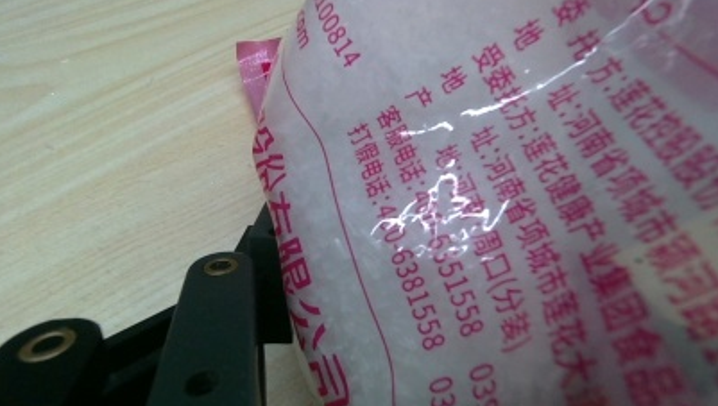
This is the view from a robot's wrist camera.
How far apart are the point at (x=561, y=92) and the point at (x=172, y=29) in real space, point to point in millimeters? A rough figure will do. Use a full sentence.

Measured point to point, the point at (x=561, y=92) and the point at (x=172, y=29) are 158 millimetres apart.

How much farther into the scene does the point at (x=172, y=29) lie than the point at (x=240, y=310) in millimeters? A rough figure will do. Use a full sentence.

Measured from the camera, the point at (x=172, y=29) sits behind the point at (x=240, y=310) by 100 millimetres.

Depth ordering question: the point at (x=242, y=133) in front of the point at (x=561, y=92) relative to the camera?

No.

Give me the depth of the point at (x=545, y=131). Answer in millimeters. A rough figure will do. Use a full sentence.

By my estimate, the point at (x=545, y=131) is 65 millimetres from the camera.

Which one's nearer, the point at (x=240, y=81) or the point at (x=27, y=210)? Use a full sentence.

Between the point at (x=240, y=81) and the point at (x=27, y=210), the lens is nearest to the point at (x=27, y=210).

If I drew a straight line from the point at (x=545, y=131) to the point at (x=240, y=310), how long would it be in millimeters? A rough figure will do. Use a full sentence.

The Euclidean distance from the point at (x=545, y=131) to the point at (x=240, y=310) measures 58 millimetres.

